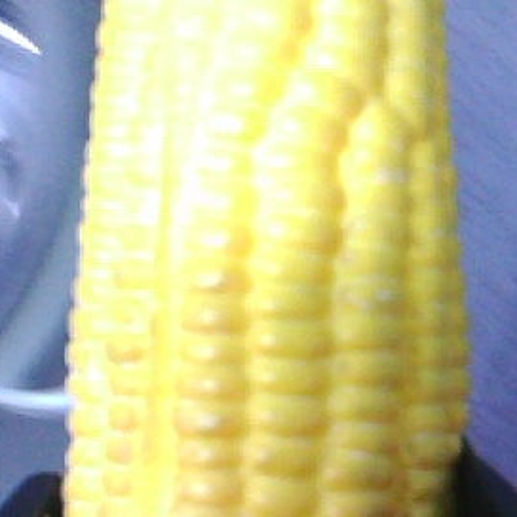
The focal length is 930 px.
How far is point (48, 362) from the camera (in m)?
0.23
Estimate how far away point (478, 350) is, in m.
0.34
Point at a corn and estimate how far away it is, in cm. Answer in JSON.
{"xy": [268, 356], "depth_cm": 9.1}
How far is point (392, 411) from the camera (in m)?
0.10
